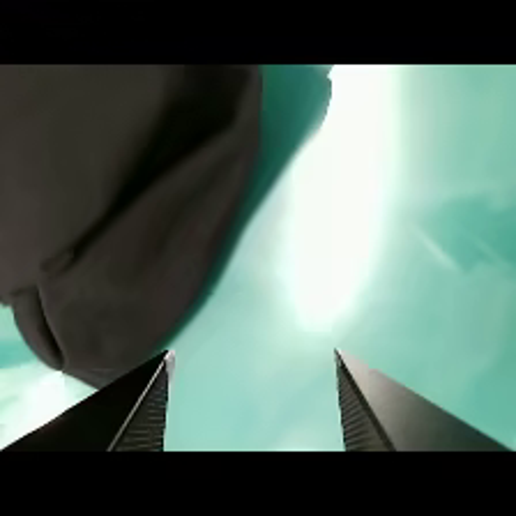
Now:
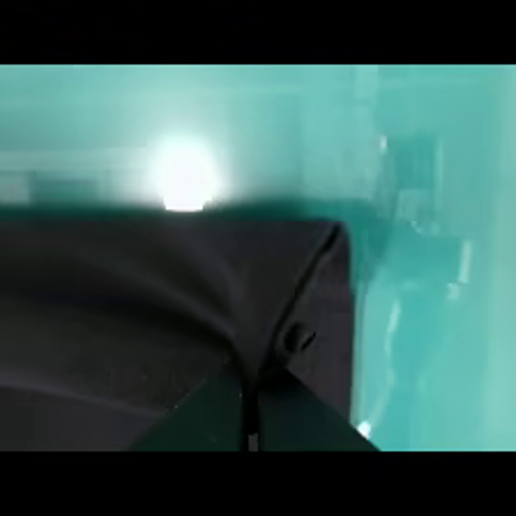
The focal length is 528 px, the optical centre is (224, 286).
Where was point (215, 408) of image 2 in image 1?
on the gripper
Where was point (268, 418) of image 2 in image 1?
on the gripper
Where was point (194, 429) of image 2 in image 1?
on the gripper
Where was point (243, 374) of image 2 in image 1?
on the gripper
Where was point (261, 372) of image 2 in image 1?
on the gripper
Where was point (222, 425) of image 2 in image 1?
on the gripper
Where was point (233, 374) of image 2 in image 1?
on the gripper
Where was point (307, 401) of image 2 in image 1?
on the gripper
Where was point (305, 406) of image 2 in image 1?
on the gripper
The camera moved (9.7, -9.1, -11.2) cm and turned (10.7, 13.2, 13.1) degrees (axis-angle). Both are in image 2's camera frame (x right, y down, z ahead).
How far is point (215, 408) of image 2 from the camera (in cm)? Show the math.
Match in image 1: it moves with the camera, so can't triangulate
Depth by eye ≈ 12.2 cm
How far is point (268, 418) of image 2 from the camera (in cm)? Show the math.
Match in image 1: it moves with the camera, so can't triangulate
Depth by eye ≈ 12.2 cm
